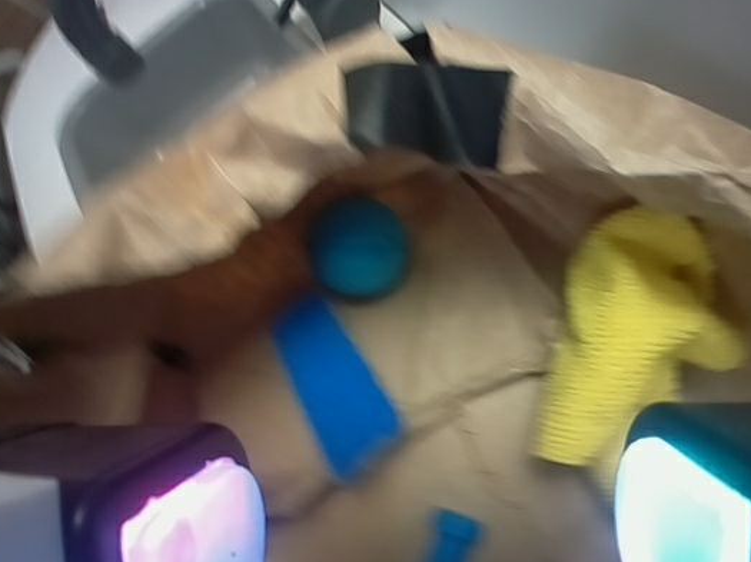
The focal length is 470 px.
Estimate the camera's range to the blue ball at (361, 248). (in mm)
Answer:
176
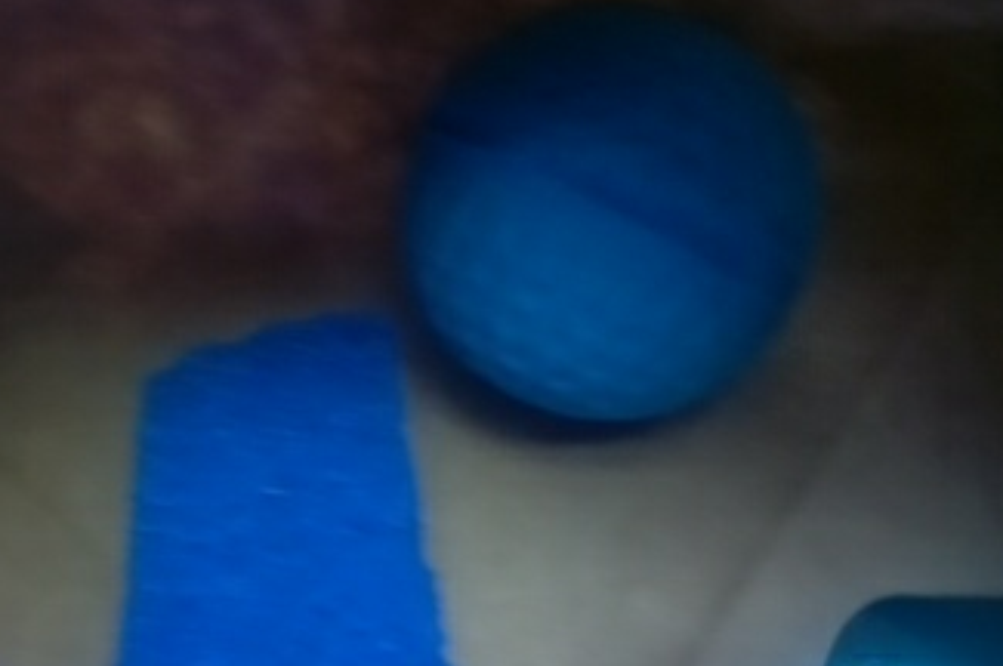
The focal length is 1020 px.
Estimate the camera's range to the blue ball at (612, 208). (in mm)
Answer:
88
